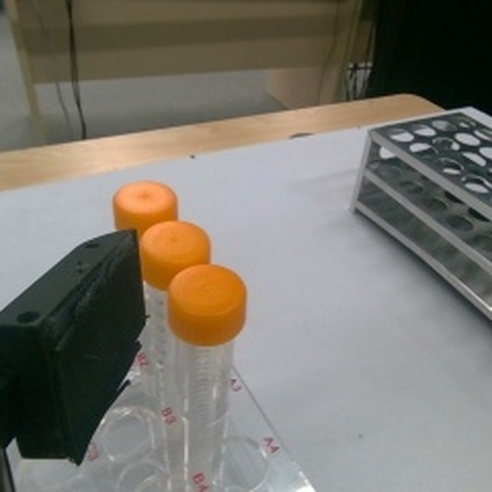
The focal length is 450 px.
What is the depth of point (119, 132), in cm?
179.9
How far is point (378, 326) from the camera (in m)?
0.275
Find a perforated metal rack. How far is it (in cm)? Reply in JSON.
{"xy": [462, 181], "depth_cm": 28.1}
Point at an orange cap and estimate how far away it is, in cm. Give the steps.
Location: (206, 290)
Endpoints: (207, 265), (207, 345)
Size in the image = 345 - 265 = 80 px
True size ≈ 2.1 cm
Distance = focal length · true size / size in the image = 450 · 2.1 / 80 = 11.8 cm
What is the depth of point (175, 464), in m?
0.133
